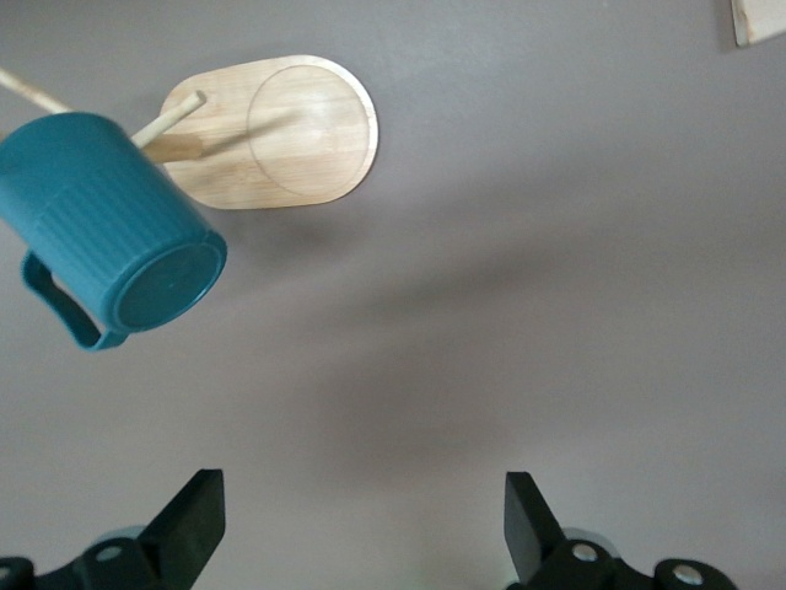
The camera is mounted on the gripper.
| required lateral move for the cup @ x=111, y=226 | Left. |
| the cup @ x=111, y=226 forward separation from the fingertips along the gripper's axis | 8.2cm. |
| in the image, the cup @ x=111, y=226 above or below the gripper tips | Above. |
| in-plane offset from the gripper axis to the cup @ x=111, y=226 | Left: 13.4cm / up: 9.2cm. |
